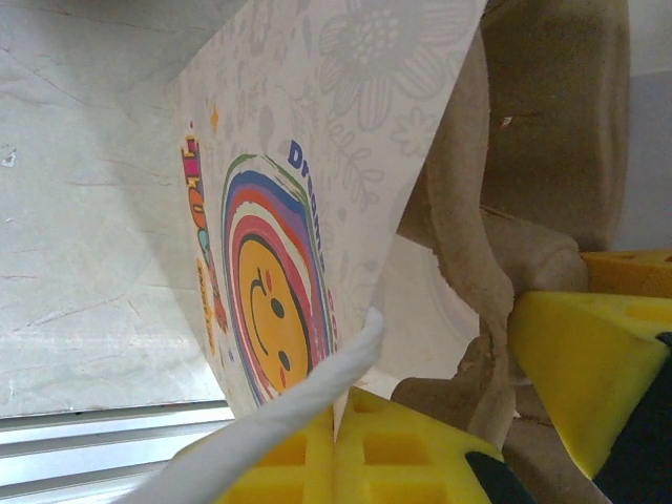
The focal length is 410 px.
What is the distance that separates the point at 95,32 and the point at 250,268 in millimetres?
211

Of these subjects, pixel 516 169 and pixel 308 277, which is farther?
pixel 516 169

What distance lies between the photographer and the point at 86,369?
28.2 cm

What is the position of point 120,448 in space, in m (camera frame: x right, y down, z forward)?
(-0.157, 0.146, 0.305)

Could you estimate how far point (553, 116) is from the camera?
142 mm

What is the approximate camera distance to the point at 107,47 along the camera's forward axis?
0.832ft

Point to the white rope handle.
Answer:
[285,421]

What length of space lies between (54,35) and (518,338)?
0.290m

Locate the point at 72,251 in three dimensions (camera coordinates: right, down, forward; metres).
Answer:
(-0.167, -0.001, 0.265)

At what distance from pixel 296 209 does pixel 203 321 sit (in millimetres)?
245

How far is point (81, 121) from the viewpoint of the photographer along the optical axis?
254 millimetres

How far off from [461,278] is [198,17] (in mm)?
278

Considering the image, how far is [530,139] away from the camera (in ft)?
0.488

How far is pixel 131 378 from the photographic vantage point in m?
0.300

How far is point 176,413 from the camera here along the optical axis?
32.4cm

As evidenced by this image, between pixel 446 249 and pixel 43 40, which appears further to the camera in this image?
pixel 43 40

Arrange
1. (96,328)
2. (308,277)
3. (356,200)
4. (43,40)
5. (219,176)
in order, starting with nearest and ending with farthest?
(356,200) → (308,277) → (219,176) → (43,40) → (96,328)

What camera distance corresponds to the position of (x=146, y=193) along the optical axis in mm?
282
